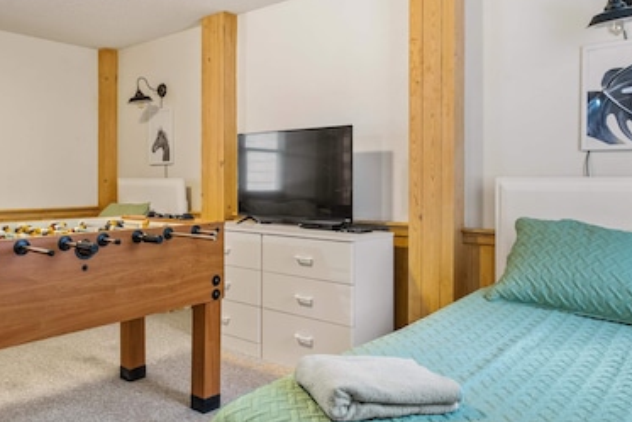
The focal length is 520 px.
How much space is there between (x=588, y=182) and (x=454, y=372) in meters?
1.55

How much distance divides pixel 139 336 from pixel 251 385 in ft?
2.33

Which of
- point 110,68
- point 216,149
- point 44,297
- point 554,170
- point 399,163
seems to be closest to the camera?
point 44,297

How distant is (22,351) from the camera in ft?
11.5

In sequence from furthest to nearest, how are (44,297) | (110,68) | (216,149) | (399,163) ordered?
(110,68)
(216,149)
(399,163)
(44,297)

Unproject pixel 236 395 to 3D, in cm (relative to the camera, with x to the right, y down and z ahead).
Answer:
(-43, 98, 280)

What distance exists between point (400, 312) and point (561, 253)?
1305 millimetres

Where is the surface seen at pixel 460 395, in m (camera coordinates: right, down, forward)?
(0.33, 0.43, 1.25)

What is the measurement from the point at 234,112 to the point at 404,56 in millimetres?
1541

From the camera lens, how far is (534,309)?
7.22 ft

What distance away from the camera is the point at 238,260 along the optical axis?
3.54 meters

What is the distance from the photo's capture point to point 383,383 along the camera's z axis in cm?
122

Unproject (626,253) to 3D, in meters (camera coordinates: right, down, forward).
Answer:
(1.23, 0.16, 2.15)

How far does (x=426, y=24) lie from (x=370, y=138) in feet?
2.67

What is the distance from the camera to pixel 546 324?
198cm

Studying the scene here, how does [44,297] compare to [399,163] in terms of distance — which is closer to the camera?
[44,297]

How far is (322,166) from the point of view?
132 inches

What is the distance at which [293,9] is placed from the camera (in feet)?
12.6

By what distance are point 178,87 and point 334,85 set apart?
180cm

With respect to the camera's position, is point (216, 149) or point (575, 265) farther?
point (216, 149)

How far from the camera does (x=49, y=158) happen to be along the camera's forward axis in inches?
198

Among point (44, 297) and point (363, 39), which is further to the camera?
point (363, 39)

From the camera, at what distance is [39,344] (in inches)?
145
